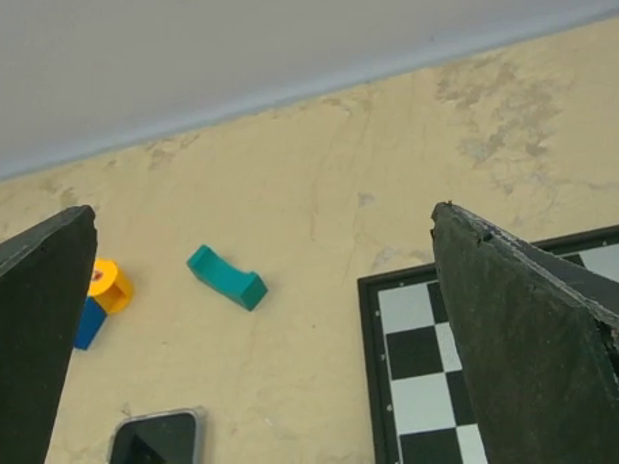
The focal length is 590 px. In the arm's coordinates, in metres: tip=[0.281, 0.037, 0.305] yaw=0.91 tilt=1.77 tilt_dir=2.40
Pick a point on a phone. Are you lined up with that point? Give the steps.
Phone: pixel (155, 437)
Going straight down, the gripper lands: below the picture
Gap right in the picture ~ -0.196 m
Gap up in the picture ~ 0.133 m
Picture right, in the arm's axes = (cos(yaw), sin(yaw)) = (cos(0.91), sin(0.91)) = (0.614, 0.790)
Picture up, in the arm's axes = (-sin(yaw), cos(yaw)) = (-0.790, 0.614)
Move = gap right * picture right + gap up * picture up = -0.196 * (0.614, 0.790) + 0.133 * (-0.790, 0.614) = (-0.225, -0.073) m
New position = tip + move = (0.281, 0.037) + (-0.225, -0.073) = (0.056, -0.036) m
Length of the move = sqrt((-0.225)**2 + (-0.073)**2) = 0.237 m
Lined up (within 0.02 m)? 0.237 >= 0.02, so no
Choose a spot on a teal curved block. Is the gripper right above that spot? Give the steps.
Teal curved block: pixel (239, 284)
Going straight down, the gripper lands: below the picture
Gap right in the picture ~ -0.120 m
Gap up in the picture ~ 0.239 m
Picture right, in the arm's axes = (cos(yaw), sin(yaw)) = (cos(0.91), sin(0.91)) = (0.614, 0.790)
Picture up, in the arm's axes = (-sin(yaw), cos(yaw)) = (-0.790, 0.614)
Move = gap right * picture right + gap up * picture up = -0.120 * (0.614, 0.790) + 0.239 * (-0.790, 0.614) = (-0.262, 0.052) m
New position = tip + move = (0.281, 0.037) + (-0.262, 0.052) = (0.019, 0.089) m
Length of the move = sqrt((-0.262)**2 + 0.052**2) = 0.267 m
Lined up (within 0.02 m)? 0.267 >= 0.02, so no
